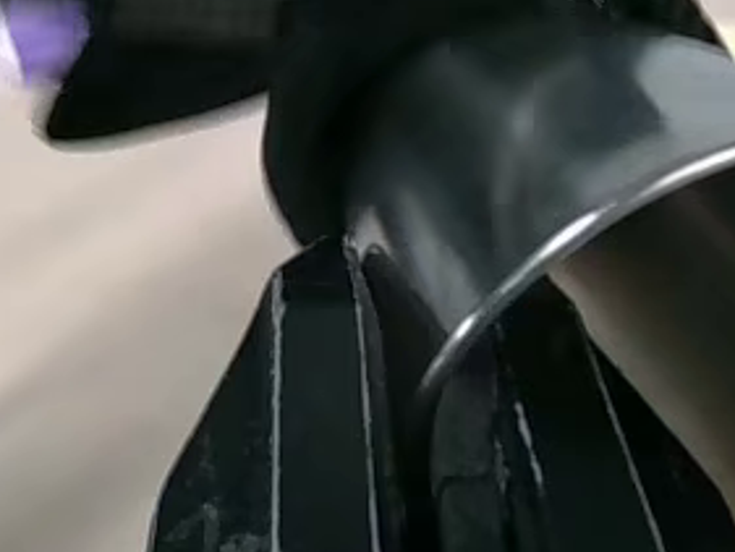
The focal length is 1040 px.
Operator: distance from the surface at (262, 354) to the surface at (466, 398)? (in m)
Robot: Roughly 0.014m.
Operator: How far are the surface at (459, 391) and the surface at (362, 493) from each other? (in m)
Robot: Roughly 0.012m.
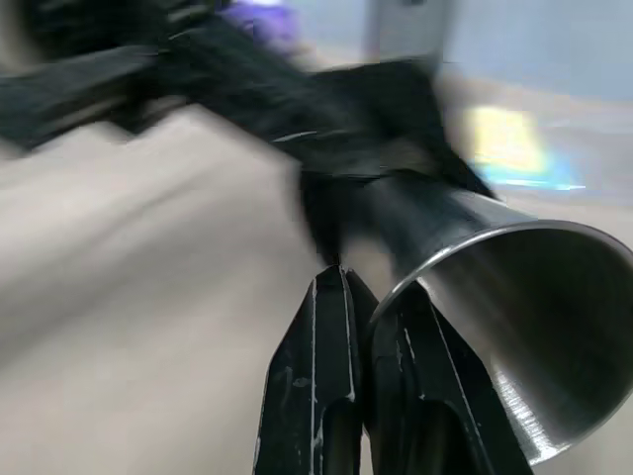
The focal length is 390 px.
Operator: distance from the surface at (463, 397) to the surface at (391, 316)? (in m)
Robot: Roughly 0.018m.
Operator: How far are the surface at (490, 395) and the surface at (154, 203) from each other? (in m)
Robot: Roughly 0.244m.
